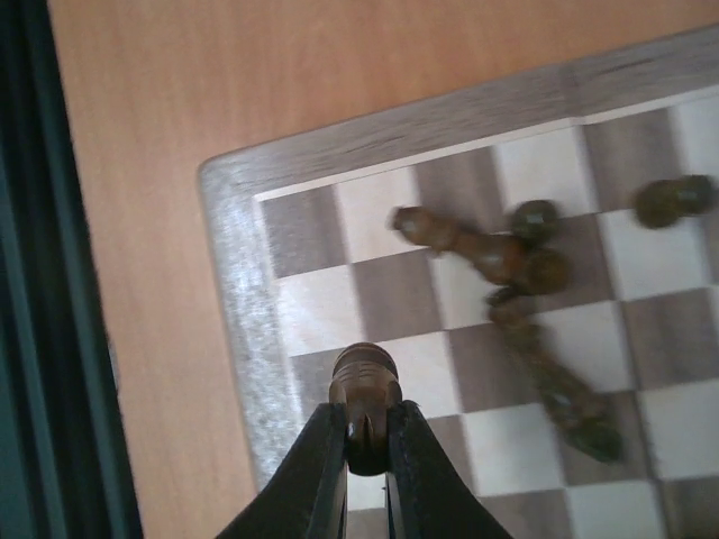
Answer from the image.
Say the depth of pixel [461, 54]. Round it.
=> 18 centimeters from the camera.
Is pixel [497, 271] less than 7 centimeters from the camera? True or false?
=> False.
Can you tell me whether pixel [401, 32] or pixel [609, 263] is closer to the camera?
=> That's pixel [609, 263].
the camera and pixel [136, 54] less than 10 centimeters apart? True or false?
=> False.
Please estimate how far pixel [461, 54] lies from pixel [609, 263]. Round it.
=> Roughly 10 centimeters in a straight line.
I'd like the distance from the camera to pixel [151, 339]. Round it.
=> It's 21 centimeters away.
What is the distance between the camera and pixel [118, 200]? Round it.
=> Pixel [118, 200] sits about 21 centimeters away.
